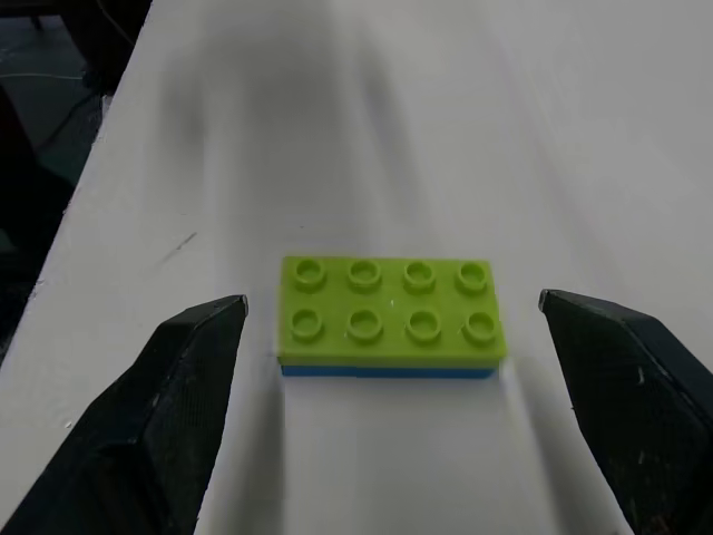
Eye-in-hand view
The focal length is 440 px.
The camera is separated from the spot at (199, 243) by 15.5 cm.
The distance between the lens and the spot at (65, 221) is 15.7 cm.
As far as I can tell, the spot at (481, 90) is 20.9 cm from the camera.
Measured in 3D, the distance from the spot at (261, 168) to the spot at (199, 243) is 4.1 cm.
The distance of the spot at (269, 167) from the spot at (481, 90) is about 11.0 cm.
The spot at (397, 391) and the spot at (65, 221) are 13.1 cm apart.
